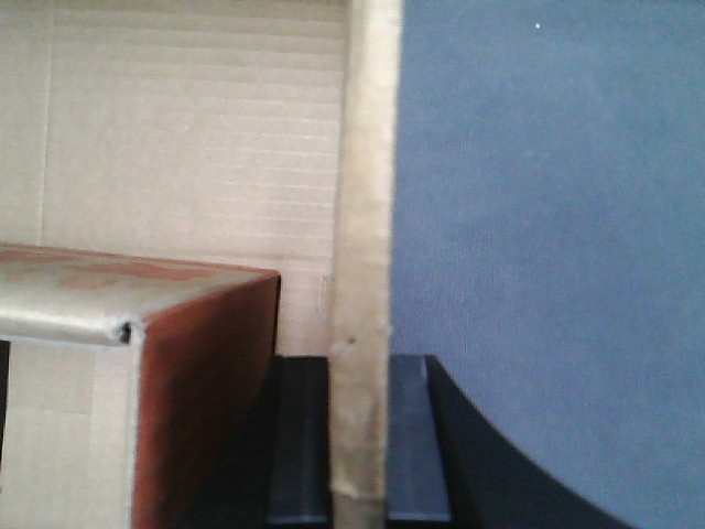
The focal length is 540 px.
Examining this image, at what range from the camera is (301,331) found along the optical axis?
27.8 cm

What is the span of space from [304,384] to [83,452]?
20.6 cm

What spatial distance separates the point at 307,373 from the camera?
0.332 feet

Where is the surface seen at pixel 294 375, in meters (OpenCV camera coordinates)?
(-0.010, 0.024, 0.100)

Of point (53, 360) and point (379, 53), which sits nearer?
point (379, 53)

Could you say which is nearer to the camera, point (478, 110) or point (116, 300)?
point (116, 300)

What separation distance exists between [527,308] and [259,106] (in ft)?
1.054

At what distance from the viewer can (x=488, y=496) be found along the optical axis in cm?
6.8

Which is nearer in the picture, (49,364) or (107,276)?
(107,276)

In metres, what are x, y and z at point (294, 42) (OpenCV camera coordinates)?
(-0.028, -0.100, 0.269)

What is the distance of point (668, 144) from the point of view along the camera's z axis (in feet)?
1.817

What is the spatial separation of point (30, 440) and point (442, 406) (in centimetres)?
23.9

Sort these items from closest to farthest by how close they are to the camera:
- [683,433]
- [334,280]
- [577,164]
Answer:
[334,280], [683,433], [577,164]

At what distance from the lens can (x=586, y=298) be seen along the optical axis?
18.94 inches

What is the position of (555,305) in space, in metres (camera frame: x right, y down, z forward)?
(0.180, 0.052, 0.483)

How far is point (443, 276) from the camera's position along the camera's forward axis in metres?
0.490

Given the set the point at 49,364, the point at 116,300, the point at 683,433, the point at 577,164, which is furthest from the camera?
the point at 577,164

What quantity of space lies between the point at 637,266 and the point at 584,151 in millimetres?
129

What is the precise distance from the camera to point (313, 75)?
10.75 inches

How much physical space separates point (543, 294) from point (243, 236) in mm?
321

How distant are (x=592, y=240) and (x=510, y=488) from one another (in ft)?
1.583

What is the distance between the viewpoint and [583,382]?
0.456 metres

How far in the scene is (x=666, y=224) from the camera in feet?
1.692
